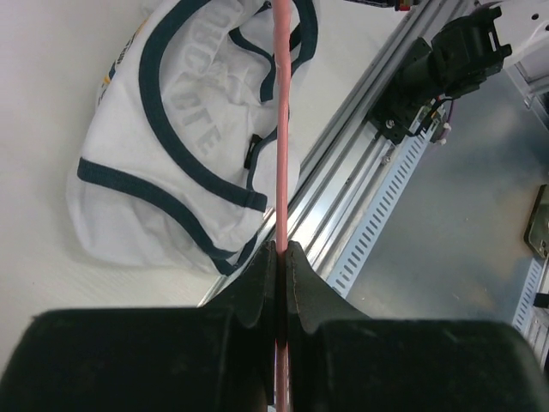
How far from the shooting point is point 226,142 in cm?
32.0

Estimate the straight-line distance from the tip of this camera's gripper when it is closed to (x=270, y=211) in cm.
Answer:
25.3

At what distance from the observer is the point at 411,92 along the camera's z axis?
49.8 cm

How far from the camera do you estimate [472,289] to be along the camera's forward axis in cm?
55.8

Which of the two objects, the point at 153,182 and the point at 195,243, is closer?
the point at 153,182

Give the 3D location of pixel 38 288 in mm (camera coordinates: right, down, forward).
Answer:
(-213, 73, 293)

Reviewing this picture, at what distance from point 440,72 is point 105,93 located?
0.397 m

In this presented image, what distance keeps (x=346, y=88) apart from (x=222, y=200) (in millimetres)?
290

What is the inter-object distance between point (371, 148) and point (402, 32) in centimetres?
22.1

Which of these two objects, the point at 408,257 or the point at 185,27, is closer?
the point at 185,27

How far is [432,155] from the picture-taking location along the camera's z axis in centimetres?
54.7

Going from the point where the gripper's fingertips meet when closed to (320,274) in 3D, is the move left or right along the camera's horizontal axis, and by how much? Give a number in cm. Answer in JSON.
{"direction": "right", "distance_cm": 5.2}

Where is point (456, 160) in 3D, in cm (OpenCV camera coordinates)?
(30.7, -7.9, 57.5)

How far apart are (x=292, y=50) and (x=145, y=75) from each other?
0.145 meters

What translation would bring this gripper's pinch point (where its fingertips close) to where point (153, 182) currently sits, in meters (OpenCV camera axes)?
(-0.104, -0.039, 0.128)

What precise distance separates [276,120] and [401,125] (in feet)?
0.725

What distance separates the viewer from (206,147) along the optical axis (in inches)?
11.97

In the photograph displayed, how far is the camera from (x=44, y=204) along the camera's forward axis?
0.300 metres

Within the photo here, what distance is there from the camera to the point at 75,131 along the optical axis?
1.038ft

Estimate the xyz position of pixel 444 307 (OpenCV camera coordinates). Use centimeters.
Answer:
(26.1, 15.9, 52.2)

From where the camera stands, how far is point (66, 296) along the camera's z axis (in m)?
0.302

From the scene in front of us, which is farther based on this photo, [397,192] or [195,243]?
[397,192]

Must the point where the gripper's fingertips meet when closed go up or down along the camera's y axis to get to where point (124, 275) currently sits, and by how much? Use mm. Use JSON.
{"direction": "down", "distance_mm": 49}

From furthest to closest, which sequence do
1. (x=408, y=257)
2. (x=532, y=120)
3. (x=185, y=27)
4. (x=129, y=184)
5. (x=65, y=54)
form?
(x=532, y=120) → (x=408, y=257) → (x=65, y=54) → (x=185, y=27) → (x=129, y=184)

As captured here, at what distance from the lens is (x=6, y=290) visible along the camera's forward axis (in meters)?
0.283

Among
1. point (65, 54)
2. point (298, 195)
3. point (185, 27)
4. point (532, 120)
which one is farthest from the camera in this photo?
point (532, 120)

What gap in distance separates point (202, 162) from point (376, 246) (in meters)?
0.283
